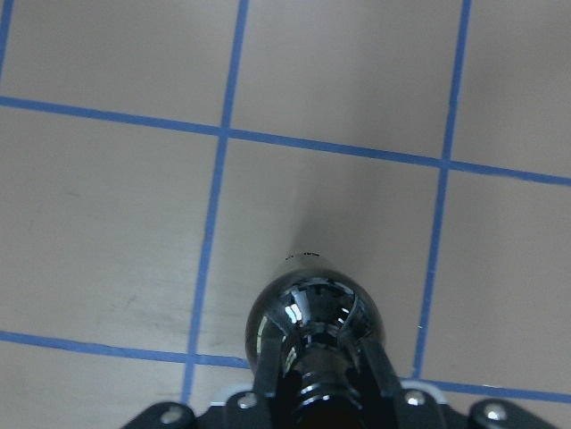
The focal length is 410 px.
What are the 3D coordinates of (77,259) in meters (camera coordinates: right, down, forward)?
(-0.219, 0.047, 0.426)

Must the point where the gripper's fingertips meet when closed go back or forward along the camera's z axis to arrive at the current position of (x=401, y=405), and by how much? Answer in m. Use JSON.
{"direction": "back", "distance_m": 0.050}

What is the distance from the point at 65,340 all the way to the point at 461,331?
0.419 metres

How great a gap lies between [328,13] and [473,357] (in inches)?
15.88

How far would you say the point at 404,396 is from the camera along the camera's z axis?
0.114 metres

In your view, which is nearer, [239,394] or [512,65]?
[239,394]

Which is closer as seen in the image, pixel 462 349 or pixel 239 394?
pixel 239 394

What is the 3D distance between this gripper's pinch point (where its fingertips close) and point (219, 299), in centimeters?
28.9

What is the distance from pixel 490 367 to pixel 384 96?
0.318m

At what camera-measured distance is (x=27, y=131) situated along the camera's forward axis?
0.424m

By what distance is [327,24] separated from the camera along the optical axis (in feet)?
1.454

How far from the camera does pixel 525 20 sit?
456 millimetres

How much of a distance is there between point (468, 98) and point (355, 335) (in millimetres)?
357

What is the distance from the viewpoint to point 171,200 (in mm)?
432

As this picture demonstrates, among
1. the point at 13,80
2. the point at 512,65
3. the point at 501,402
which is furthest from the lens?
the point at 512,65

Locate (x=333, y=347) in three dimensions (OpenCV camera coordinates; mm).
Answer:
(17, 52, 162)

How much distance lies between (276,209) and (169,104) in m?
0.157

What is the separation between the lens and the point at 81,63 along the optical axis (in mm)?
427

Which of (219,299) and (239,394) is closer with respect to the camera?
(239,394)

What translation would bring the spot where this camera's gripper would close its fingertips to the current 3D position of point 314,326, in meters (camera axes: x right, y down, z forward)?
(-0.001, -0.008, 0.025)

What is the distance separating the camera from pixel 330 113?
17.44 inches

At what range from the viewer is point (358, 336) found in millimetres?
196

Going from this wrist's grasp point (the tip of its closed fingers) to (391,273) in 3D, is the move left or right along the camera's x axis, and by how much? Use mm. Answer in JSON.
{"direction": "right", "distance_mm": 98}

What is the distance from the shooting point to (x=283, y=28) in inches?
17.32

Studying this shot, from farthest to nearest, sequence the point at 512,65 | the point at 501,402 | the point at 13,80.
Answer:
the point at 512,65, the point at 13,80, the point at 501,402

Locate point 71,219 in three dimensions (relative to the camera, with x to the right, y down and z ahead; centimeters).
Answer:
(-22.5, 0.6, 42.6)

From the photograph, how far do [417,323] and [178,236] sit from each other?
0.273m
